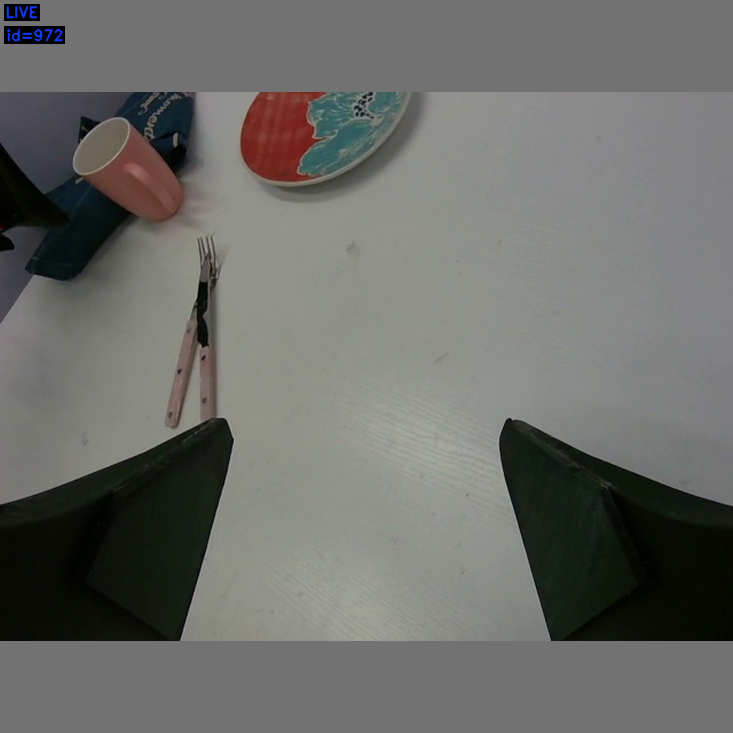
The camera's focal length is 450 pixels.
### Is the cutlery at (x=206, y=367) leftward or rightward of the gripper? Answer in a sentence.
Horizontally, the cutlery at (x=206, y=367) is offset from the gripper to the left.

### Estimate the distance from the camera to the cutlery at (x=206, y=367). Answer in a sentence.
Along the camera's viewing axis, the cutlery at (x=206, y=367) is 45.2 centimeters out.

